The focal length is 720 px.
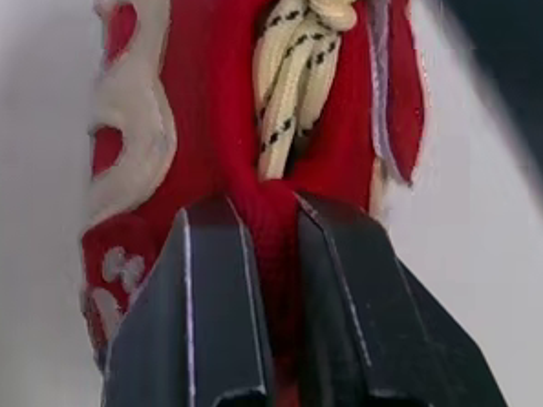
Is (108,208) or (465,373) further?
(108,208)

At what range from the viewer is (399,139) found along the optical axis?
114 millimetres

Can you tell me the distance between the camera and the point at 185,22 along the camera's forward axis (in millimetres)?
114

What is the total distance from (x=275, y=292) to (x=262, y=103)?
31mm

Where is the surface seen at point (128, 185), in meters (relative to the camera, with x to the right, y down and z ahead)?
(-0.023, -0.003, 0.112)

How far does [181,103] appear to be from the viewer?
4.29 inches

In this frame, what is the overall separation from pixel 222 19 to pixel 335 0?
0.055 ft

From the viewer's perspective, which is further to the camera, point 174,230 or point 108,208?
point 108,208

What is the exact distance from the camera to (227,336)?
6.7cm

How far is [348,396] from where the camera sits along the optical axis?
2.63 inches

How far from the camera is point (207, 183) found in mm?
101

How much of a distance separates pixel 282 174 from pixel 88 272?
43mm

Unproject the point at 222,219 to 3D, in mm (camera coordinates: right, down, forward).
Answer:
(-6, 2, 83)

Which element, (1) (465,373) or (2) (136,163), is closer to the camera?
(1) (465,373)

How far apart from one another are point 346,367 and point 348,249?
0.047 feet

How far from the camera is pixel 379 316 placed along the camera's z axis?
7.1 cm

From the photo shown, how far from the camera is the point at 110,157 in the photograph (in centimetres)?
12.3

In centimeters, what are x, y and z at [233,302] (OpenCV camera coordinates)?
(-0.4, 1.0, 7.0)

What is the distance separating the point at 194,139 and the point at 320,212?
0.090 feet

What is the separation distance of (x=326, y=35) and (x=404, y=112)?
1.9 cm

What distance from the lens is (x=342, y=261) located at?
0.247 feet
